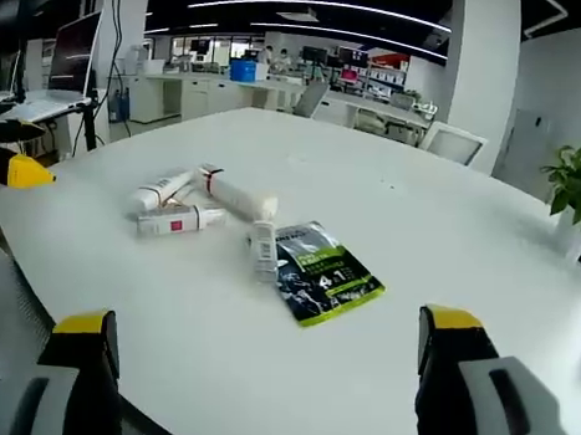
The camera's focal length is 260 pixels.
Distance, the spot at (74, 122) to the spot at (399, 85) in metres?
around 5.40 m
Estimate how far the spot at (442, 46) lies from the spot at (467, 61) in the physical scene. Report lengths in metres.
around 3.36 m
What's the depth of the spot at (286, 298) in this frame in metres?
around 0.26 m
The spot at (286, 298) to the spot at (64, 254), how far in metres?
around 0.28 m
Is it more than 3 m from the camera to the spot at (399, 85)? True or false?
true
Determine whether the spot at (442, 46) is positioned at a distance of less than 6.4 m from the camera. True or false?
true
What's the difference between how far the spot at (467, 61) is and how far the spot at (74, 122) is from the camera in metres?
around 0.34 m
